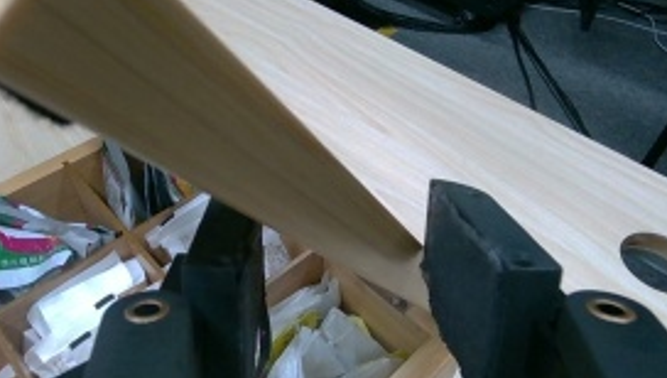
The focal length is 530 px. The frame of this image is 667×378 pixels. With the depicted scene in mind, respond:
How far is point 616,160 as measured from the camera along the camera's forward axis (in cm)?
42.9

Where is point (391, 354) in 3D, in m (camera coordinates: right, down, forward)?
(0.026, 0.077, 0.251)

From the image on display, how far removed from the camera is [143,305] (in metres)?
0.069

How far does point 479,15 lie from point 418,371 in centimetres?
169.5

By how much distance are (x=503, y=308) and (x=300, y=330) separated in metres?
0.168

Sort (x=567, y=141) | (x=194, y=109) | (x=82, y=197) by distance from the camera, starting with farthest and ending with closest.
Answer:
(x=567, y=141)
(x=82, y=197)
(x=194, y=109)

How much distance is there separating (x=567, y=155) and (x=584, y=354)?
40.2cm

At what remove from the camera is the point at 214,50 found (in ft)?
0.158

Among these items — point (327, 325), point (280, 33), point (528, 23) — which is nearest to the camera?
point (327, 325)

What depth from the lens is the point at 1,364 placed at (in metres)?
0.240

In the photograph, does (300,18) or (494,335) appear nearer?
(494,335)

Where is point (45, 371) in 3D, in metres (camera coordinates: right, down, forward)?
(-0.126, 0.080, 0.224)

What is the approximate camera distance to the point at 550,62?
1.674m

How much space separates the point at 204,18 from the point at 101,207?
343 millimetres

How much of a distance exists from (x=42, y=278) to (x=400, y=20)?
167.8cm

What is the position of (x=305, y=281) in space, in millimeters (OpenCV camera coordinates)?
(-14, 45, 262)

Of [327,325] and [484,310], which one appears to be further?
[327,325]

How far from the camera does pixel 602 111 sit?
1507 mm

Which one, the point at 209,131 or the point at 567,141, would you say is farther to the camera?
the point at 567,141

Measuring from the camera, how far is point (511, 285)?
73mm

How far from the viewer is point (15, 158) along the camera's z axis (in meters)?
0.398

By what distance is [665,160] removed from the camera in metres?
1.360

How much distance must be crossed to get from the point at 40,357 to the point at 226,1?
45.8 centimetres
